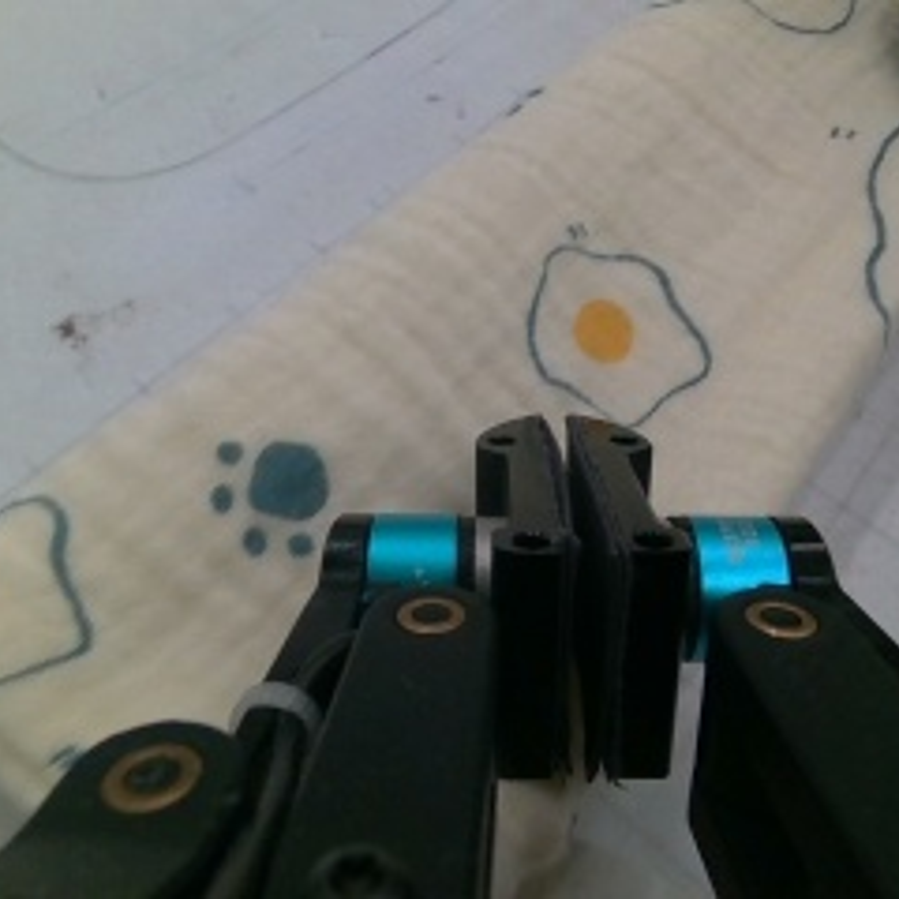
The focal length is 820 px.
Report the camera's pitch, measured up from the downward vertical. 29°.
